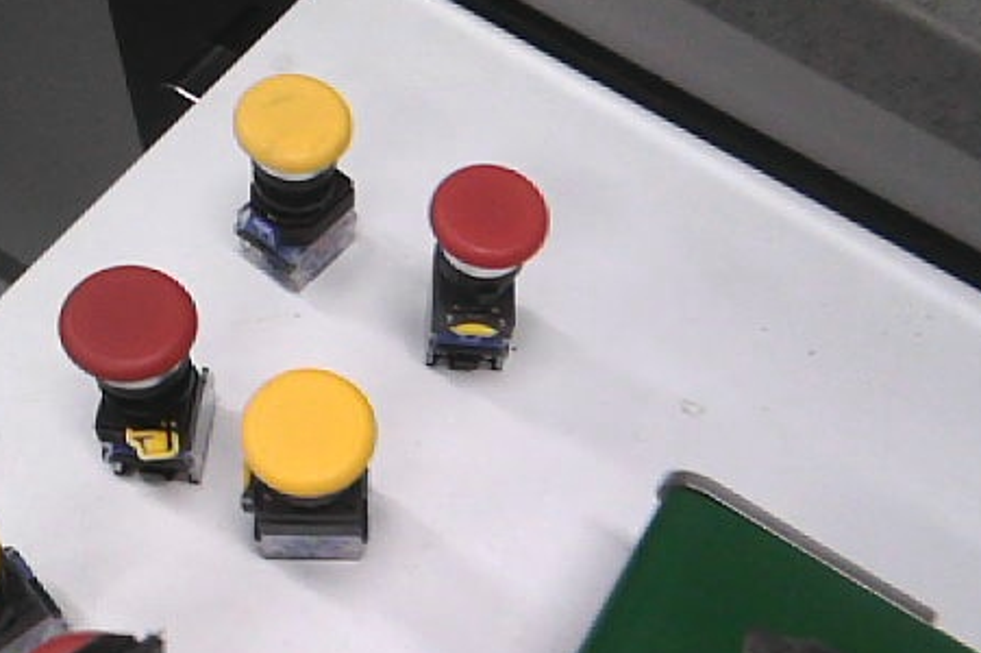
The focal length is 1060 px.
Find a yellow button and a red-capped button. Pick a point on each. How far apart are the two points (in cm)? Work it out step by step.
Yellow button: at (290, 118), depth: about 34.4 cm
Red-capped button: at (125, 318), depth: about 30.4 cm
Offset in the image plane: about 8.1 cm
Depth offset = 34.4 - 30.4 = 4.0 cm
Total distance = sqrt(offset in the image plane^2 + depth offset^2) = sqrt(8.1^2 + 4.0^2) = 9.0 cm
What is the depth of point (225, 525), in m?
0.360
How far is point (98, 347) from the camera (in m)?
0.299
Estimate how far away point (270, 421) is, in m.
0.296
